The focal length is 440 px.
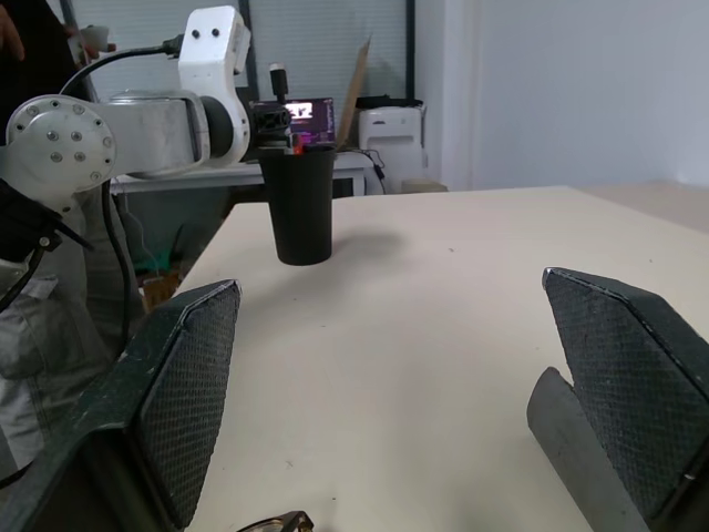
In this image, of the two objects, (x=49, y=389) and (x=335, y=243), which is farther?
(x=49, y=389)

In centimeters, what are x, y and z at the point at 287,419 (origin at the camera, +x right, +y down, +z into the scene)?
(-3.3, 8.6, 23.8)

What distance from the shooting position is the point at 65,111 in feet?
0.823

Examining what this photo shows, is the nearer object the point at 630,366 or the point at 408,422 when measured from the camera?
the point at 630,366

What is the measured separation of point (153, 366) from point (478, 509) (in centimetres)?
16.9

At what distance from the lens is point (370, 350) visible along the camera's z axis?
0.983ft

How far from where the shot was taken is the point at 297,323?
1.120 ft

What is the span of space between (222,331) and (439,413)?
0.182 meters

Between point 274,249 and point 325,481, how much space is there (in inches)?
13.71

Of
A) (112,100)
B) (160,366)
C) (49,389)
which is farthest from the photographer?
(49,389)

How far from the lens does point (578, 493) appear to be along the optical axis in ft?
0.584

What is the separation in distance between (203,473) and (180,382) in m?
0.019

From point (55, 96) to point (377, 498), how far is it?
276mm

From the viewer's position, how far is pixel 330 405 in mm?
248

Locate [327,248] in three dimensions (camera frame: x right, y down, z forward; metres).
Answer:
(-0.023, -0.016, 0.471)

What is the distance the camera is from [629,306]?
0.236ft

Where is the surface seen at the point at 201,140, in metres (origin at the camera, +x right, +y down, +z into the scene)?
(-0.108, -0.090, 0.318)

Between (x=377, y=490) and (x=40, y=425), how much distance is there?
882 mm

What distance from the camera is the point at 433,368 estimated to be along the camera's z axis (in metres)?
0.276

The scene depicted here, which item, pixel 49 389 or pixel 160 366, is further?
pixel 49 389

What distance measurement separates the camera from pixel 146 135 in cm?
28.6

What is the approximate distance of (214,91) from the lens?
1.117 feet

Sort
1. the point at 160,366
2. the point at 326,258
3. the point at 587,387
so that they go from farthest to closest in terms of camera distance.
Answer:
1. the point at 326,258
2. the point at 587,387
3. the point at 160,366
